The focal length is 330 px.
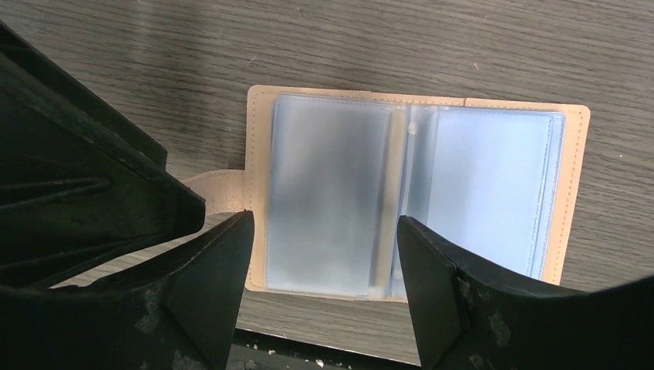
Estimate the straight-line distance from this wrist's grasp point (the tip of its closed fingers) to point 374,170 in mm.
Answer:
36

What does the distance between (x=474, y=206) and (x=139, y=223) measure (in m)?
0.142

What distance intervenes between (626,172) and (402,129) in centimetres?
11.1

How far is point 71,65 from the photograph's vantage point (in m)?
0.160

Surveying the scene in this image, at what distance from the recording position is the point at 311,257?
168 mm

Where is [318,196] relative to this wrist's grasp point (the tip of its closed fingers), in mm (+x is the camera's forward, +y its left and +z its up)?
(13, 2, 12)

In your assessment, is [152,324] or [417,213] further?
[417,213]

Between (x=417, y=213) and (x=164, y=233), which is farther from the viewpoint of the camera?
(x=417, y=213)

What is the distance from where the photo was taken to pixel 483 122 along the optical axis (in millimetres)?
155

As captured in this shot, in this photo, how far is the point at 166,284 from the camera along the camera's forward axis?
0.074m

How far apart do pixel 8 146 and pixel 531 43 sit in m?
0.190

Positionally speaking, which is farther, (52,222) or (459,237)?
(459,237)

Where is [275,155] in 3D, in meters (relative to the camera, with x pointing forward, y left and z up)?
(0.161, 0.026, 0.015)

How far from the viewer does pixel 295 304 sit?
17.8cm

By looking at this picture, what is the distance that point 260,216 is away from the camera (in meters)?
0.166

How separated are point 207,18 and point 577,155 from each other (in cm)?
18.7

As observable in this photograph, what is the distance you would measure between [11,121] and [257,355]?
0.158 meters

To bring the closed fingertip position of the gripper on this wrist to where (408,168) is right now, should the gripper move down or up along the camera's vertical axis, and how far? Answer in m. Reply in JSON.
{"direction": "up", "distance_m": 0.025}

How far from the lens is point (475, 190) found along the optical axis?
16.1cm

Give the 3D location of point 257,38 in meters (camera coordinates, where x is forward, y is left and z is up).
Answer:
(0.155, 0.033, 0.069)

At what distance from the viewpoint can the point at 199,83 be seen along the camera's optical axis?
159 millimetres

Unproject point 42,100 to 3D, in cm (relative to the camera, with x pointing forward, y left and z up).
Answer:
(7.1, 6.2, 1.9)

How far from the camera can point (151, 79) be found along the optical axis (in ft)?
0.524

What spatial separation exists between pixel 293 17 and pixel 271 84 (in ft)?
0.105

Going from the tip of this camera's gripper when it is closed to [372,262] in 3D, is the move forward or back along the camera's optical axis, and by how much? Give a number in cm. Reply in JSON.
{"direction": "forward", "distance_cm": 1.8}

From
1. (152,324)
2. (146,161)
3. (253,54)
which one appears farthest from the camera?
(253,54)

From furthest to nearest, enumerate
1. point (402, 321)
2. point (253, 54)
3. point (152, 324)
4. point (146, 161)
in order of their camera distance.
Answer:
point (402, 321) → point (253, 54) → point (146, 161) → point (152, 324)
